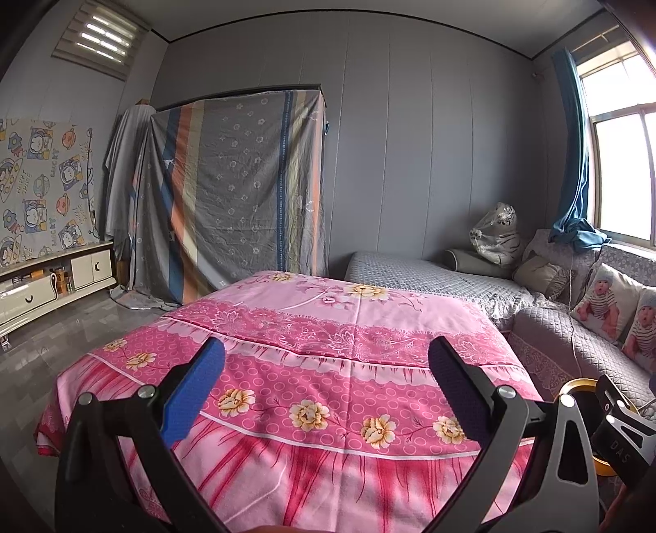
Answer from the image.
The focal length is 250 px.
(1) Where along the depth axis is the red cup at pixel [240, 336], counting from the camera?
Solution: No red cup in this image.
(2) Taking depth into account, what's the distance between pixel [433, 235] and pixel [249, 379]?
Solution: Approximately 2.04 meters.
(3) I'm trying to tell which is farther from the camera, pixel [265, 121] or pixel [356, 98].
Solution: Pixel [356, 98].
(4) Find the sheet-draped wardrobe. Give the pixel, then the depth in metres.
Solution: [238, 192], 1.57 meters
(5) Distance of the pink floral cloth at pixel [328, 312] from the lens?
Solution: Approximately 0.56 meters.
